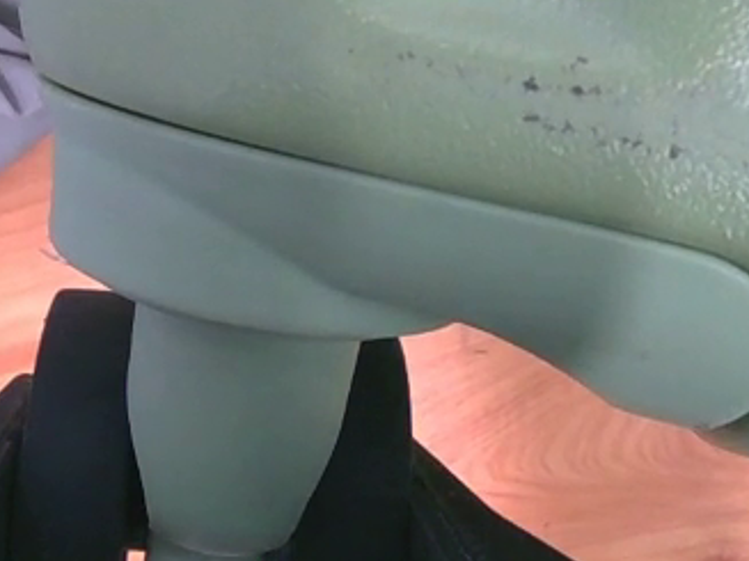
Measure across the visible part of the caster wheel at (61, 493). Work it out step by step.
True span ~ 1.4 cm
Edge pixels: (16, 490), (140, 500)
Span in the image = sqrt((140 - 16)**2 + (500 - 490)**2) = 124 px
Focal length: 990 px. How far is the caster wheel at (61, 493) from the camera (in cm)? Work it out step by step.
Depth = focal length * true span / span in the image = 990 * 1.4 / 124 = 11.2 cm
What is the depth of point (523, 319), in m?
0.08
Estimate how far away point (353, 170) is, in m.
0.07
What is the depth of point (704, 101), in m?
0.07
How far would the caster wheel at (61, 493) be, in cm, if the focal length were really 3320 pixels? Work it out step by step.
Depth = focal length * true span / span in the image = 3320 * 1.4 / 124 = 37.5 cm
